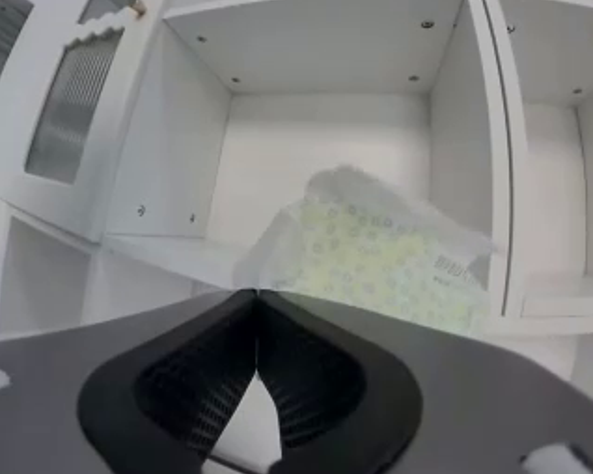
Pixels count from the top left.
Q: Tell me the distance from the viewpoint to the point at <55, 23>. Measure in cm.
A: 72.9
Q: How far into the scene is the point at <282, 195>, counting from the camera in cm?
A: 49.4
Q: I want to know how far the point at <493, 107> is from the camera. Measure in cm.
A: 20.4
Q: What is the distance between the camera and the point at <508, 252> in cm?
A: 20.7
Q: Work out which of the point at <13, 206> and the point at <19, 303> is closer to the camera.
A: point at <13, 206>
